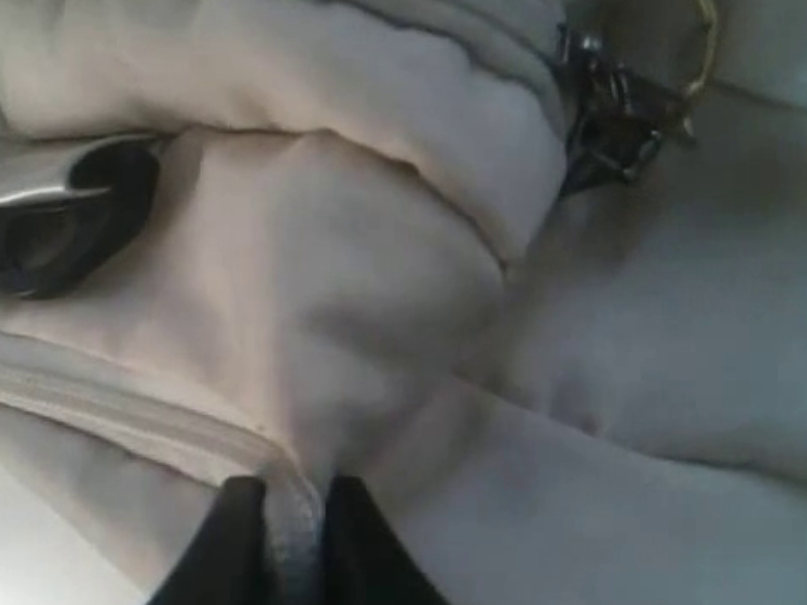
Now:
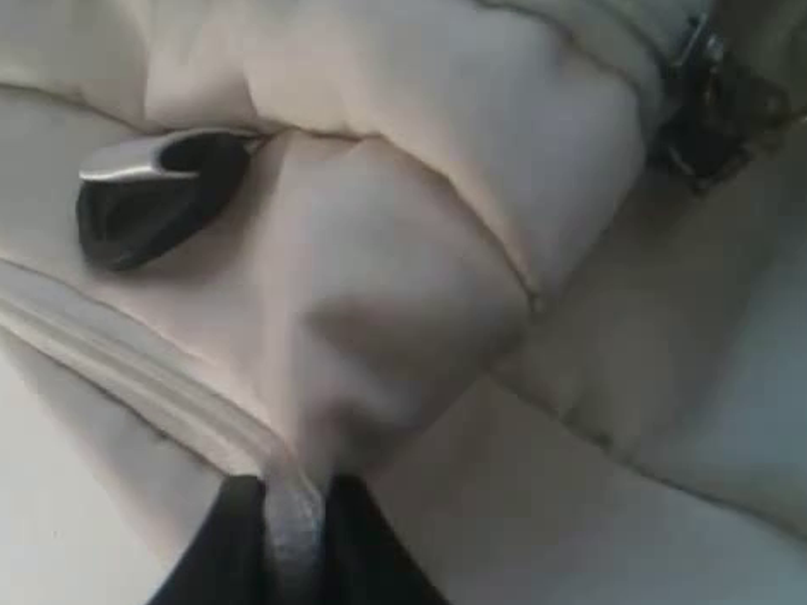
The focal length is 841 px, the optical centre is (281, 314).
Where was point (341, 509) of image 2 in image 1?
on the gripper
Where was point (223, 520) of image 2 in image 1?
on the gripper
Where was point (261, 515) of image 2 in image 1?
on the gripper
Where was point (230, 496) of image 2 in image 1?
on the gripper
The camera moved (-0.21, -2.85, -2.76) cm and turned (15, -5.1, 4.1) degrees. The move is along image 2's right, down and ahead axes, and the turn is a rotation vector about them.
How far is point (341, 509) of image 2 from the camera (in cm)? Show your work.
In image 1: it moves with the camera, so can't triangulate
Depth by eye ~ 10.3 cm
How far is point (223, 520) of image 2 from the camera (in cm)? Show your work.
In image 1: it moves with the camera, so can't triangulate
Depth by eye ~ 10.0 cm
